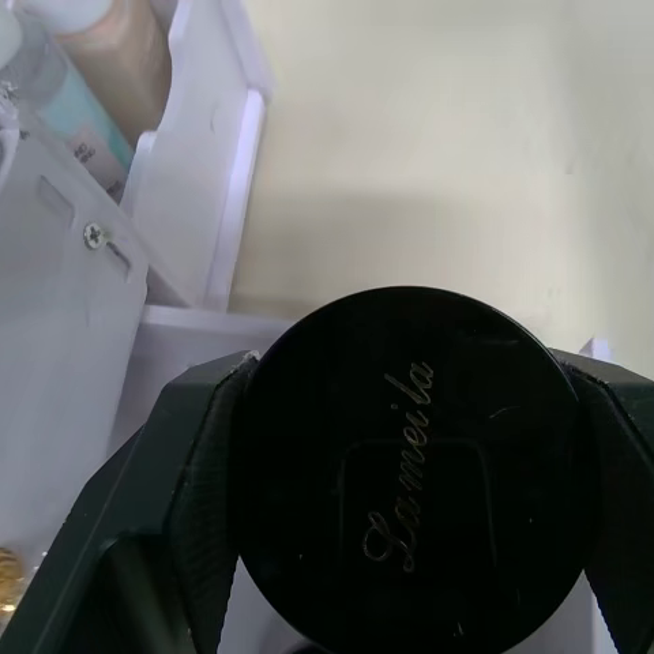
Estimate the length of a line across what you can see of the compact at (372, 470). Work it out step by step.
Real size ≈ 4.9 cm
Edge pixels: (230, 470), (590, 470)
Size in the image = 590 − 230 = 360 px
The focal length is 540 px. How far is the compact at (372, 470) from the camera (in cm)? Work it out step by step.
Depth = focal length × real size / size in the image = 540 × 4.9 / 360 = 7.3 cm
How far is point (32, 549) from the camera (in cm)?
9.7
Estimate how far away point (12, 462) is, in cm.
9.3
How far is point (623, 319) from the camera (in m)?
0.184
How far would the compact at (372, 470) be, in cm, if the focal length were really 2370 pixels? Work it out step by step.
Depth = focal length × real size / size in the image = 2370 × 4.9 / 360 = 32.3 cm
